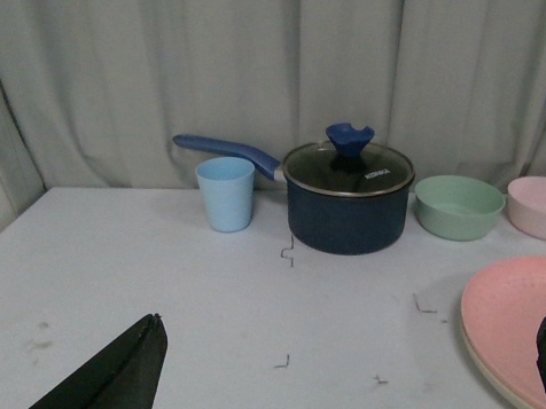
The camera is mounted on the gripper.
Pick the farther one: the spot at pixel x=373, y=374 or the spot at pixel x=264, y=109.
The spot at pixel x=264, y=109
Camera distance of the spot at pixel x=303, y=16, in mm?
Approximately 558 millimetres
Tell me if the spot at pixel x=255, y=63 is beyond 200 millimetres from the camera.
Yes
Out of the spot at pixel x=364, y=57 and the spot at pixel x=67, y=323, which is closer in?
The spot at pixel x=67, y=323
